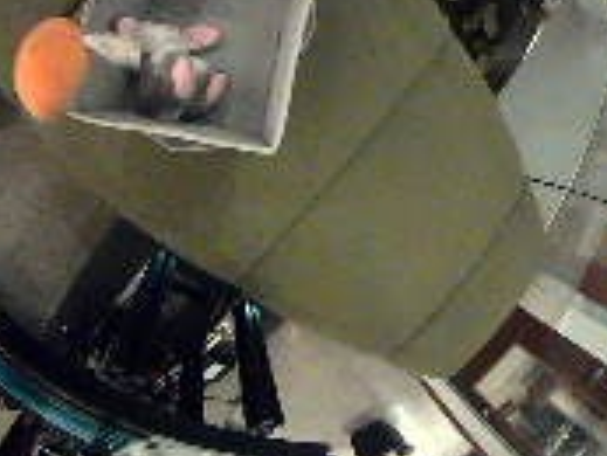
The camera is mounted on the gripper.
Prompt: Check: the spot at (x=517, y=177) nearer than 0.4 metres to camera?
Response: nope

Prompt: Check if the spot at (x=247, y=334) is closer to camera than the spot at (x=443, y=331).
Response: yep

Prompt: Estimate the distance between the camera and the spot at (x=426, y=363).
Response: 0.892 metres

